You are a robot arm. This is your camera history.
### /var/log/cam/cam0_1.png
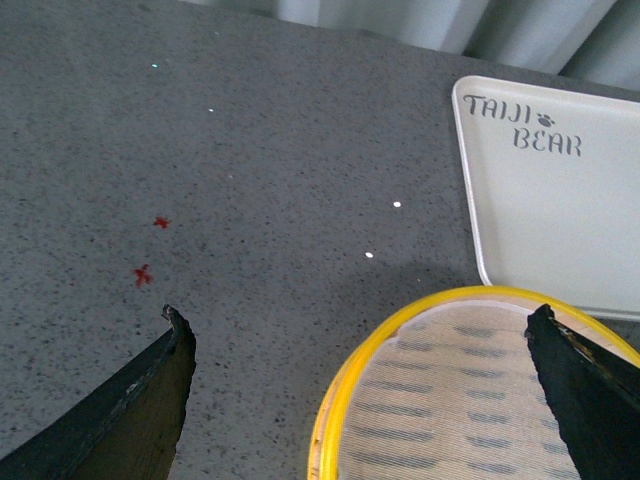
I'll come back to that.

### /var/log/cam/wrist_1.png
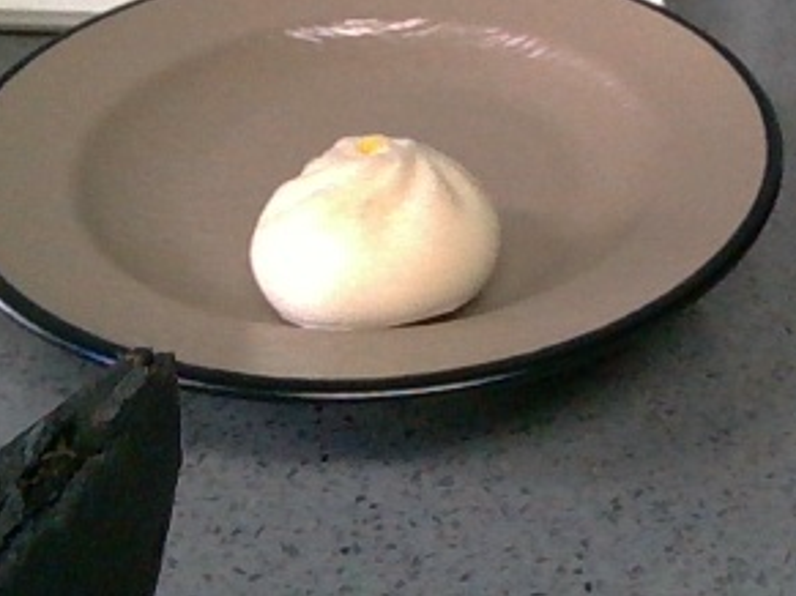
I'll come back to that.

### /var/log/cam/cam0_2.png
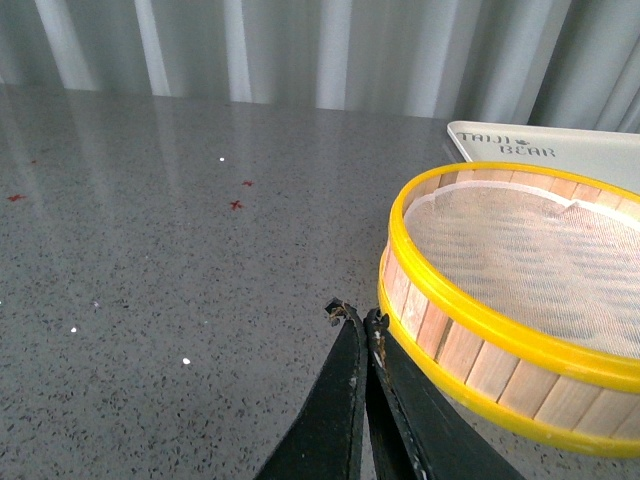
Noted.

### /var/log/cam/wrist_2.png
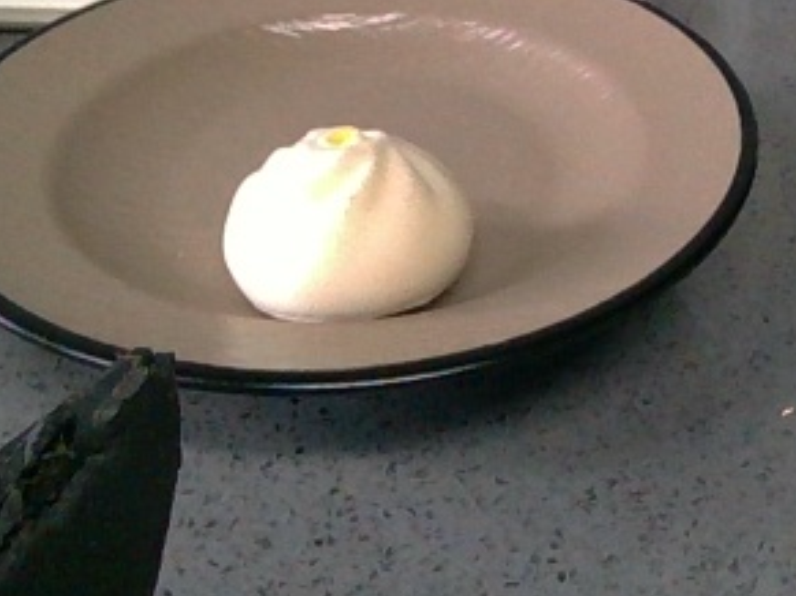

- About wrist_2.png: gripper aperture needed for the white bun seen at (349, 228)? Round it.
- roughly 2 in
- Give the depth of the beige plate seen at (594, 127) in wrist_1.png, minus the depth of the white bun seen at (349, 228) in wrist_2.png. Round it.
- 4 in
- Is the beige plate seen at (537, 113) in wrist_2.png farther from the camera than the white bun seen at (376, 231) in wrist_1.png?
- yes
